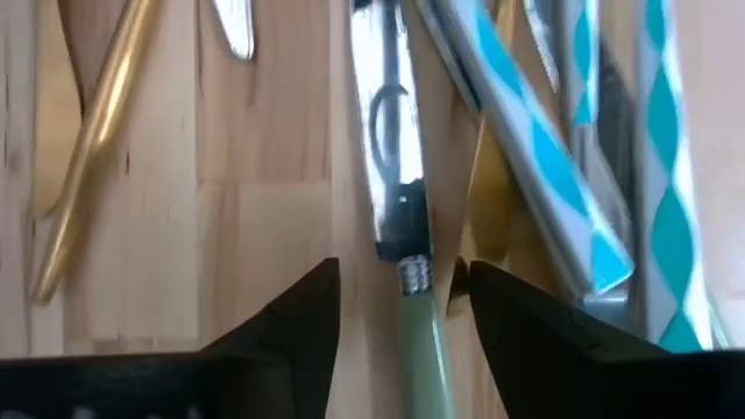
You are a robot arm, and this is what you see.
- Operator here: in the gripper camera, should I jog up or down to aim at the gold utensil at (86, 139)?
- Up.
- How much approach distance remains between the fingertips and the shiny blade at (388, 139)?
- 1.9 centimetres.
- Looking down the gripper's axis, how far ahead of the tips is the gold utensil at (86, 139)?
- 2.4 centimetres.
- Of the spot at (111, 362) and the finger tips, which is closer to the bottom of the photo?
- The spot at (111, 362).
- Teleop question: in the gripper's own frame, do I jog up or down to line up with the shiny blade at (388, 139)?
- Up.
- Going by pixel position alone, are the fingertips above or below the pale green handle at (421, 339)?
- Above.
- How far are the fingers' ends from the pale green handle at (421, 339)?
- 2.0 centimetres.
